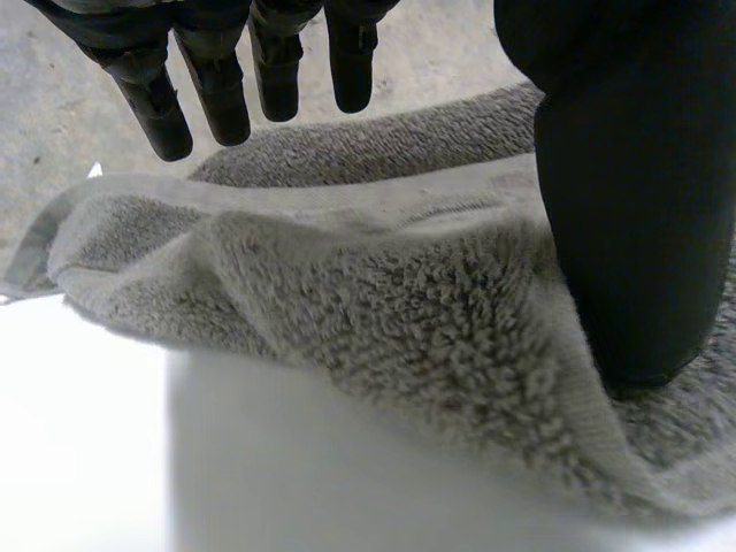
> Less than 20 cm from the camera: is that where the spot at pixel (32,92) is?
nope
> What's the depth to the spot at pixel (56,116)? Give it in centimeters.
47.6 cm
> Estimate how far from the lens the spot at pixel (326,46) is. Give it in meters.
0.572 m
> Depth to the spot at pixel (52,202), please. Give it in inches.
12.2 in
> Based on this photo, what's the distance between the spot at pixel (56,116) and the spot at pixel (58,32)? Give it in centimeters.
8.3 cm
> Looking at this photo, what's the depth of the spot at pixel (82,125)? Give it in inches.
19.2 in
